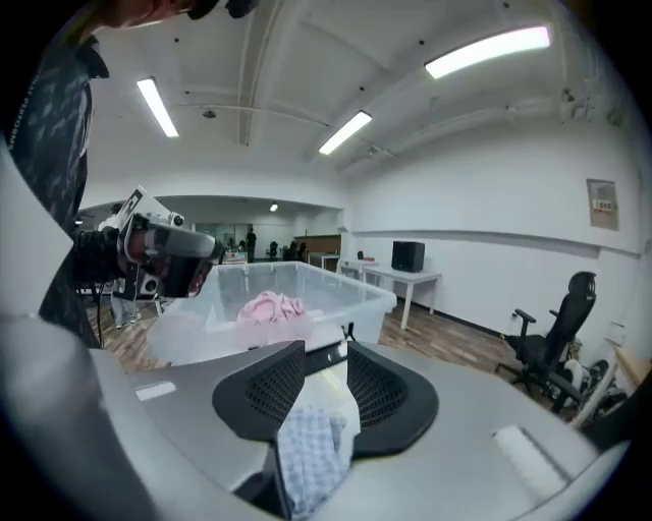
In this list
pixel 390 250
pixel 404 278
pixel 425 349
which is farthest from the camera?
pixel 390 250

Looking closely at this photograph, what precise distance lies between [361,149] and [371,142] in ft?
2.282

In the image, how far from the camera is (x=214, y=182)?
2.618 m

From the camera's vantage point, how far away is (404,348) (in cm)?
153.5

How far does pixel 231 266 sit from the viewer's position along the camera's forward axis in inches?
25.74

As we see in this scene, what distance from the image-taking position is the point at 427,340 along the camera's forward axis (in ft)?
5.363

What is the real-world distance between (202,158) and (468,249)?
5.194 meters

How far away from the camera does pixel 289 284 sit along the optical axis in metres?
0.787

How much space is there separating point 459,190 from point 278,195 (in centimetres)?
353.5

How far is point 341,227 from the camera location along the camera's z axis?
4.349m

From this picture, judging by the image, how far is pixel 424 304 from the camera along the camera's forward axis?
8.270 feet

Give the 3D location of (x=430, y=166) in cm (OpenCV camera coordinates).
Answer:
(180.1, -168.9, 209.9)

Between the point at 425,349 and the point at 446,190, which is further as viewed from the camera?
the point at 446,190

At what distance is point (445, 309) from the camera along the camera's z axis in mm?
2151

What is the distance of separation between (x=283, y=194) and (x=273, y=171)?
0.610 metres

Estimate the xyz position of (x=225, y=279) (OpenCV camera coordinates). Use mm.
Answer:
(-462, 71, 635)

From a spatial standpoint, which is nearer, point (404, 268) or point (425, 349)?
point (425, 349)

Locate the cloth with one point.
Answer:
(311,458)
